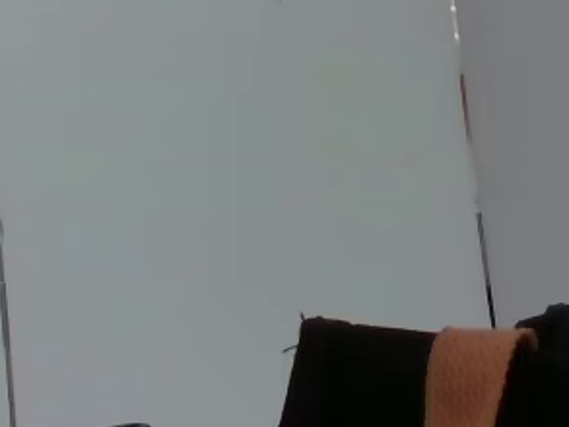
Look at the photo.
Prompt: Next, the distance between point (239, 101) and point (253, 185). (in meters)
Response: 0.067 m.

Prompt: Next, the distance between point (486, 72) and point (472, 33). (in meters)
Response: 0.036 m.

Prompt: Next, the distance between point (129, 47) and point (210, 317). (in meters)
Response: 0.218 m.

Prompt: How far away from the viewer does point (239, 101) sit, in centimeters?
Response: 92.0 cm.

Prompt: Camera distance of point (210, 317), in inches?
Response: 36.0 in.

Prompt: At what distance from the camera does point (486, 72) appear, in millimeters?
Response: 981 mm.

